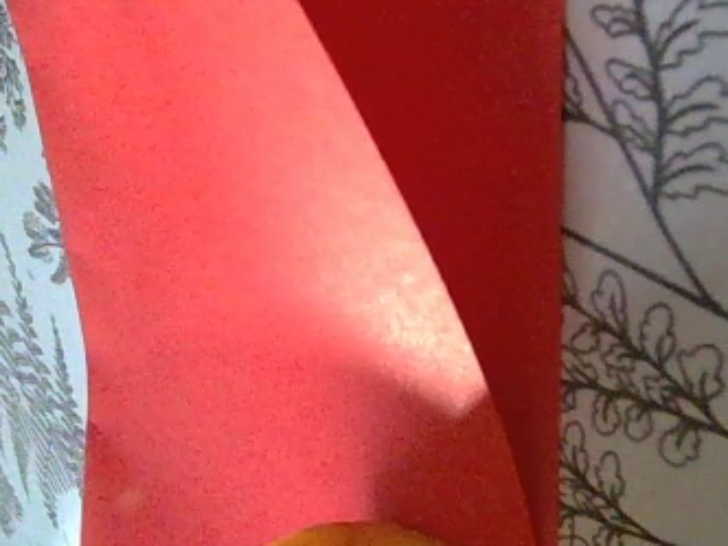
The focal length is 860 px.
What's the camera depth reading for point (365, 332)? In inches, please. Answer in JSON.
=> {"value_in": 3.2}
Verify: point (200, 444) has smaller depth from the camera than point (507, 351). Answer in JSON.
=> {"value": false}
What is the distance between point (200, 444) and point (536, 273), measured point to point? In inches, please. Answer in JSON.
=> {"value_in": 2.9}
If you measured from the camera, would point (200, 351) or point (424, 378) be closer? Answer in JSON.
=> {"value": "point (424, 378)"}
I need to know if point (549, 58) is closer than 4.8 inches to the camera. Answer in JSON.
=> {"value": true}
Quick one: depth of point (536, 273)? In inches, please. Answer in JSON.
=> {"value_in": 2.5}
